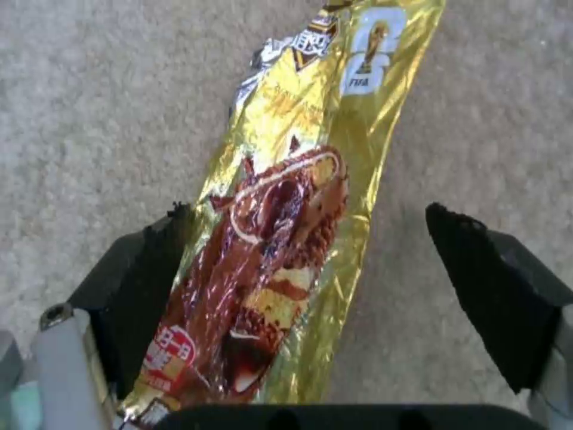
the spot at pixel (x=61, y=117) distance from lens: 13.1 centimetres
measured depth of the spot at pixel (x=17, y=291): 11.9 centimetres
the spot at pixel (x=440, y=227) depth value: 11.2 centimetres
the gold wrapper seen at (x=292, y=227) camera distance: 10.9 centimetres
the spot at pixel (x=53, y=266) depth value: 12.1 centimetres
depth reading for the spot at pixel (x=216, y=316): 10.6 centimetres
